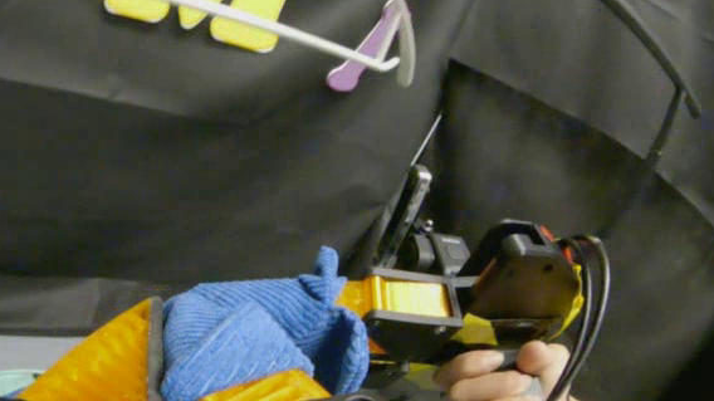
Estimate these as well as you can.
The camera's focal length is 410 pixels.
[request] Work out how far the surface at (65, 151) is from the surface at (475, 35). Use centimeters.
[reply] 90.6 cm
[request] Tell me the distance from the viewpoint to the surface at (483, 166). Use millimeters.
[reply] 1040 mm
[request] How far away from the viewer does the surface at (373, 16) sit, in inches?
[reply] 30.5 in
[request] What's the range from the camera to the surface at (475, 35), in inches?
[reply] 32.8 in
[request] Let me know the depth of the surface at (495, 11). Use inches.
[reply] 31.9 in
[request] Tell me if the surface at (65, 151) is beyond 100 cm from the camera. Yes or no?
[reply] No
